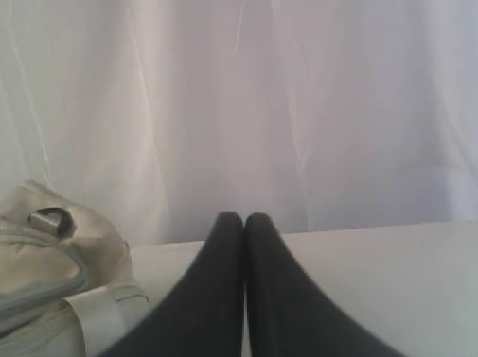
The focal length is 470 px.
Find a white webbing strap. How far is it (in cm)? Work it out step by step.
Pixel: (95, 307)
Edges: (81, 327), (121, 313)
Size in pixels = sqrt((121 - 81)^2 + (327 - 313)^2) = 42 px
Physical size ≈ 3.6 cm
Distance from the camera = focal length * physical size / size in pixels = 470 * 3.6 / 42 = 40.3 cm
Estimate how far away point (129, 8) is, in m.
0.805
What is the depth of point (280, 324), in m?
0.070
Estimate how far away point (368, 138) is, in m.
0.784
